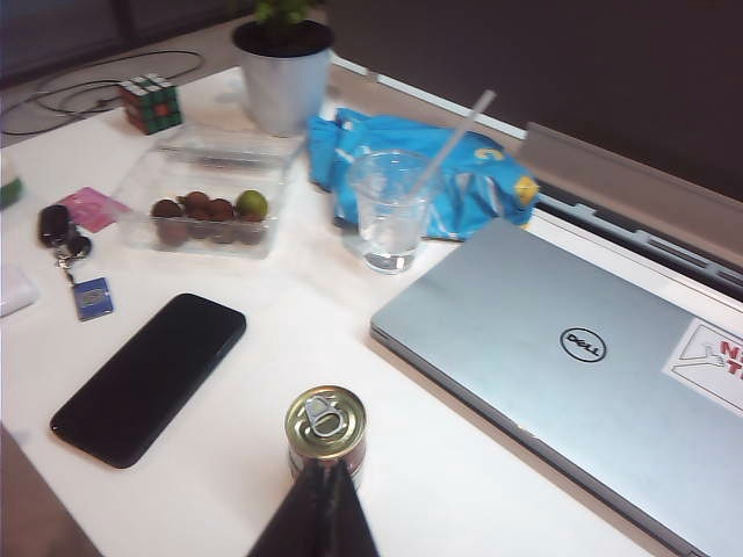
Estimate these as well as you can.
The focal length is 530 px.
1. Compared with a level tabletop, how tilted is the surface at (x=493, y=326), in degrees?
1
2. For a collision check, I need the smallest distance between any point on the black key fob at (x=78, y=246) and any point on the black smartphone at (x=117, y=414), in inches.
5
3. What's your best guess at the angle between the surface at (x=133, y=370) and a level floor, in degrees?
1
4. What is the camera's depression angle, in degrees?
44
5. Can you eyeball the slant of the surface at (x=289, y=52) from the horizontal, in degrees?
0
